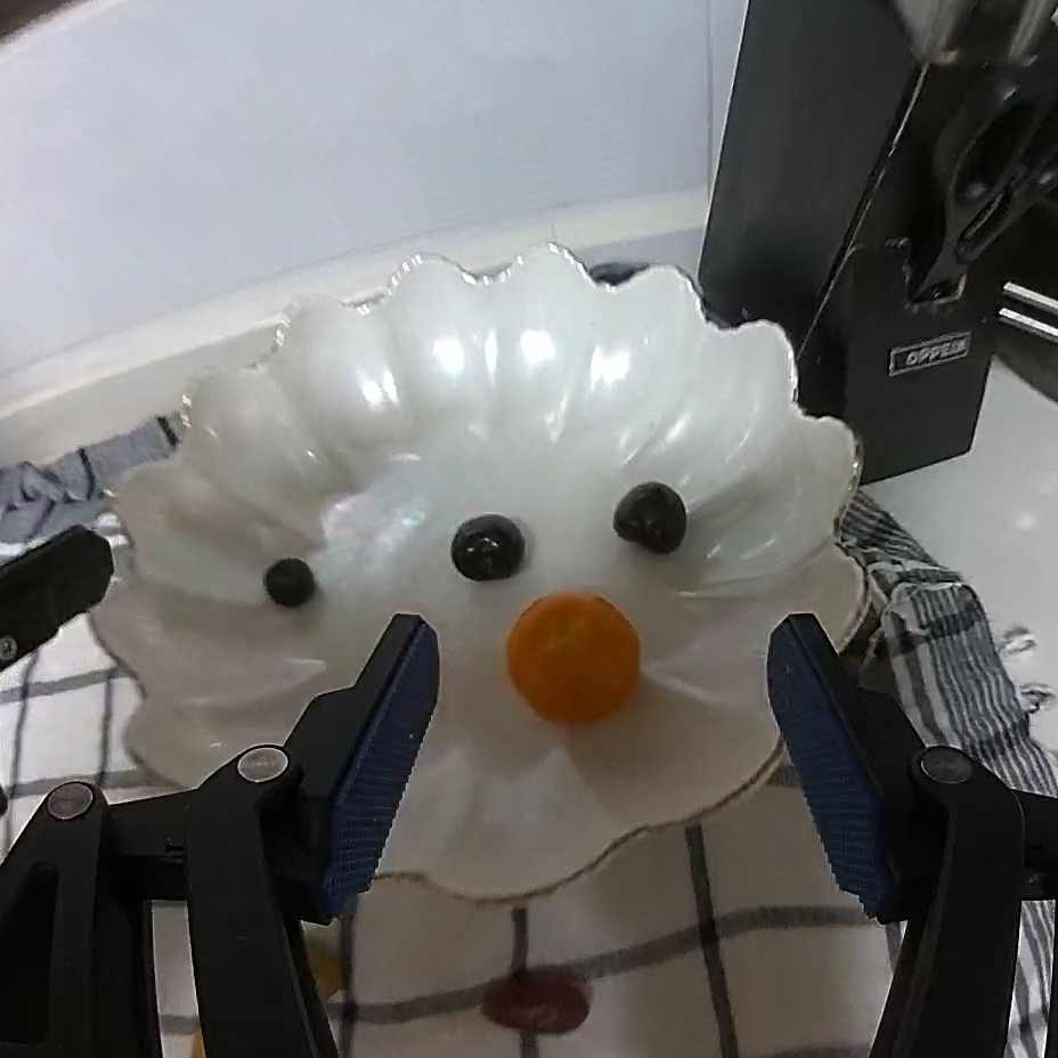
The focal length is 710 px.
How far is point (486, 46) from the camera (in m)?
0.31
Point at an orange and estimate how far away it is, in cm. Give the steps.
Pixel: (570, 649)
Opposite edges: (506, 658), (640, 658)
Size in pixels = 640 - 506 = 134 px
Real size ≈ 4.4 cm
Depth = focal length · real size / size in pixels = 710 · 4.4 / 134 = 23.3 cm
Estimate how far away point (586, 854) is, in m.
0.15
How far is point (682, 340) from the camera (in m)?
0.31
